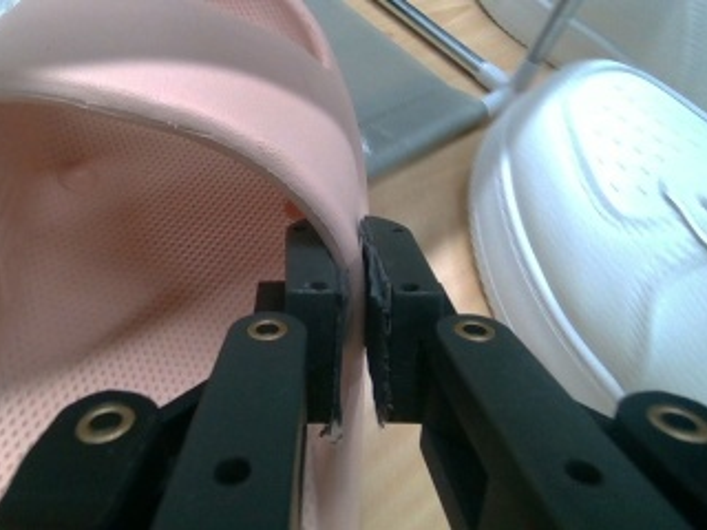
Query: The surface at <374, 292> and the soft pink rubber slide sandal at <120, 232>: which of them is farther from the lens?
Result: soft pink rubber slide sandal at <120, 232>
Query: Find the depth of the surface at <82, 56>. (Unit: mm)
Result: 81
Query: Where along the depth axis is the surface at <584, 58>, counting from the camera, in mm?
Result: 271
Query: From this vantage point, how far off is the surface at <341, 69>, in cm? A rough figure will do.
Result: 25
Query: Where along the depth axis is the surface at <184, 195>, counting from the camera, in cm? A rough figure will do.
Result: 16
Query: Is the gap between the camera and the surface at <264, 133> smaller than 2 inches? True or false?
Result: false
